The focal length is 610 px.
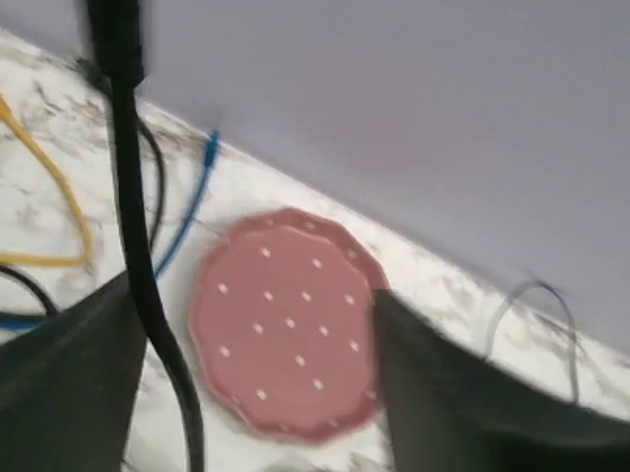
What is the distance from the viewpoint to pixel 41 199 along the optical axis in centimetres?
45.5

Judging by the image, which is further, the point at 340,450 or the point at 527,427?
the point at 340,450

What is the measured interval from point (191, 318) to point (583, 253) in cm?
35.6

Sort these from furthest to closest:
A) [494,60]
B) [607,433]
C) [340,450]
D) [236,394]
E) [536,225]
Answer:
[536,225], [340,450], [236,394], [494,60], [607,433]

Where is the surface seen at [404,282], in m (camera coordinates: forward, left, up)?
(0.596, -0.085, -0.044)

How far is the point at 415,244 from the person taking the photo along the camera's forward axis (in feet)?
2.027

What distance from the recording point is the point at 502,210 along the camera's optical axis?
0.539 m

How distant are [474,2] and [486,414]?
330 millimetres

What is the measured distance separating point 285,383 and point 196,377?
7.3 cm

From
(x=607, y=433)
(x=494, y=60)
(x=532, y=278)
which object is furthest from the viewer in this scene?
(x=532, y=278)

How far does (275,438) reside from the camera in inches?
18.98

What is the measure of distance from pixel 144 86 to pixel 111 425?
0.446 metres

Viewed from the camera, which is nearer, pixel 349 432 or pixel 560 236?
pixel 349 432

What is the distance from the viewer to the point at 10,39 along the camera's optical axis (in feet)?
1.588

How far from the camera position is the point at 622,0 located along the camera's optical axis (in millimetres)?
331

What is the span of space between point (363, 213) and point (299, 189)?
0.070 metres

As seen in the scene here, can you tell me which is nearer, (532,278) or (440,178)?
(440,178)

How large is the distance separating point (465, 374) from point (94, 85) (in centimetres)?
48.6

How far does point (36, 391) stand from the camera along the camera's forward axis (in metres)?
0.084

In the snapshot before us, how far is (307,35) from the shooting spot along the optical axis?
1.358 feet

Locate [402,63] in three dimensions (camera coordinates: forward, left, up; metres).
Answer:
(0.415, -0.059, 0.117)

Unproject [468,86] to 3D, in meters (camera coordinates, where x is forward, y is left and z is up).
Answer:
(0.419, -0.104, 0.101)

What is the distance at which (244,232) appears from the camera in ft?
1.690
